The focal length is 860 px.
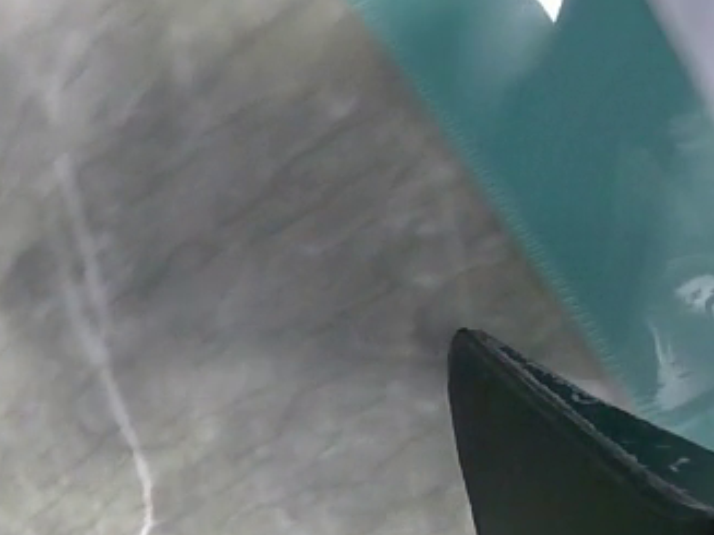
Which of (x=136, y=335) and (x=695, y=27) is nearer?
(x=695, y=27)

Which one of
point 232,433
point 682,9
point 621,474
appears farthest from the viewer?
point 232,433

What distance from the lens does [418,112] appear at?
13.6 cm

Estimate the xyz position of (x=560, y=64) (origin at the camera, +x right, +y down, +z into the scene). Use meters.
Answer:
(0.030, -0.030, 0.131)

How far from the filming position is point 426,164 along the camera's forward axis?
0.459 feet

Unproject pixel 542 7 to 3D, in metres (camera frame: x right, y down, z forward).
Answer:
(0.026, -0.038, 0.127)

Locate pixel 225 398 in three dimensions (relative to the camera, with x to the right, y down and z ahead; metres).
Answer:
(-0.026, 0.025, 0.165)

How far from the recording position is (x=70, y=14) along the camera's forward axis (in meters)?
0.13

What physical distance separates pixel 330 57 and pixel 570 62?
0.117 feet

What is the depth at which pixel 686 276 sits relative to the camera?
0.15 metres

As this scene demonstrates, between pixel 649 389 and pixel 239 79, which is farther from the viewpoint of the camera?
pixel 649 389

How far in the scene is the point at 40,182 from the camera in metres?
0.14

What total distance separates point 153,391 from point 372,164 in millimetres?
64

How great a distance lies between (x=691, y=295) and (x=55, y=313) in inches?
4.42

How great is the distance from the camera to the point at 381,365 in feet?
0.52

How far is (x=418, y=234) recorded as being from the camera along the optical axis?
0.15 metres

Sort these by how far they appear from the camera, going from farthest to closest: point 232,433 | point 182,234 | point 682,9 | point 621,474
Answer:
1. point 232,433
2. point 182,234
3. point 682,9
4. point 621,474

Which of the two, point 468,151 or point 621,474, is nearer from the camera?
point 621,474

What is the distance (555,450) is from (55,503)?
121 mm

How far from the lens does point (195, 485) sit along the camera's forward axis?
0.579 ft

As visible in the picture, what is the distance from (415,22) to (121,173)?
55 millimetres

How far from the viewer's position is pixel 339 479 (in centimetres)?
17.3

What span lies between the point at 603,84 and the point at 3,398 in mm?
127
